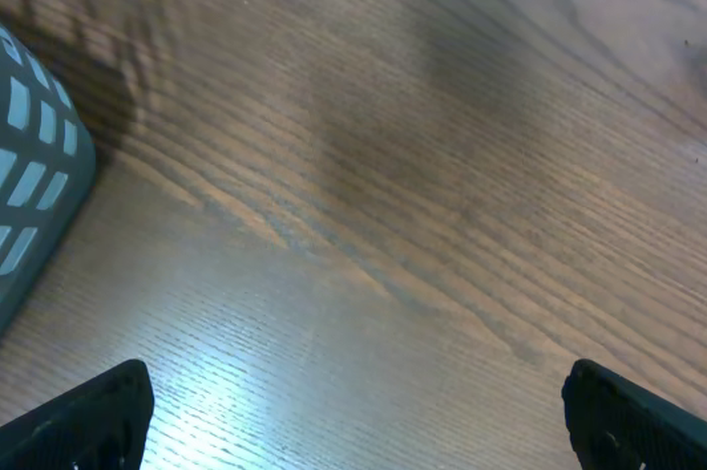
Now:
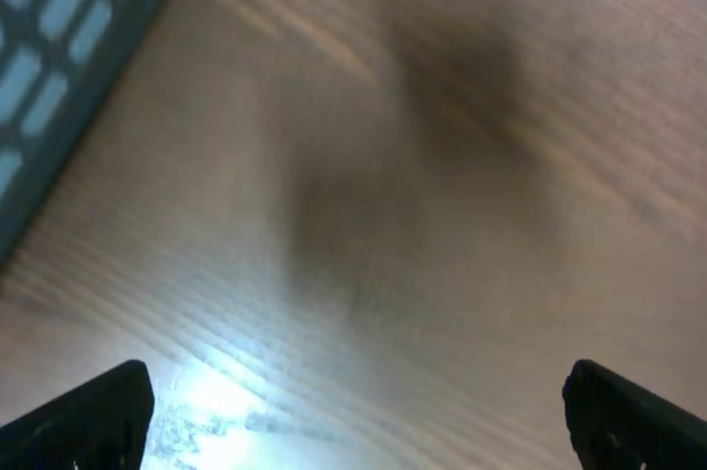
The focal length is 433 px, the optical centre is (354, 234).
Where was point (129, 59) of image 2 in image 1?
[66, 232]
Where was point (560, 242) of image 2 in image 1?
[450, 386]
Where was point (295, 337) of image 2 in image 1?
out of view
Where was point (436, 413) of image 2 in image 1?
out of view
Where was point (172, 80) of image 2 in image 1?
[104, 250]
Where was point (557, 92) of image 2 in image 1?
[450, 249]
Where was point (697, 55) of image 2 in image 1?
[578, 210]
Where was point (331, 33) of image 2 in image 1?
[246, 203]
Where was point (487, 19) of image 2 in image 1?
[387, 185]
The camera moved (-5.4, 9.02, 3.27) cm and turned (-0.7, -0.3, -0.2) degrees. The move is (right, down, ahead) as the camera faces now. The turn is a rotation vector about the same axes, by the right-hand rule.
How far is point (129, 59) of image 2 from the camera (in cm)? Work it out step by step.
Same point in image 1: (66, 232)
Lens distortion: small
Without the rotation = (66, 232) rotated by (0.7, 0.3, 0.2) degrees = (69, 226)
Parallax in y = 226 - 59 = 167 px
Pixels from centre = 226 - 234 = -8 px
Depth = (focal length * move down - pixels from centre * move ahead) / parallax = (433 * 9.02 - (-8) * 3.27) / 167 = (3905.66 - (-26.16)) / 167 = 3931.82 / 167 = 23.5 cm
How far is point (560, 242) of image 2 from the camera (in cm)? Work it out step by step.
Same point in image 1: (450, 386)
Lens distortion: small
Without the rotation = (450, 386) rotated by (0.7, 0.3, 0.2) degrees = (451, 381)
Parallax in y = 381 - 242 = 139 px
Pixels from centre = 381 - 234 = 147 px
Depth = (focal length * move down - pixels from centre * move ahead) / parallax = (433 * 9.02 - 147 * 3.27) / 139 = (3905.66 - 480.69) / 139 = 3424.97 / 139 = 24.6 cm
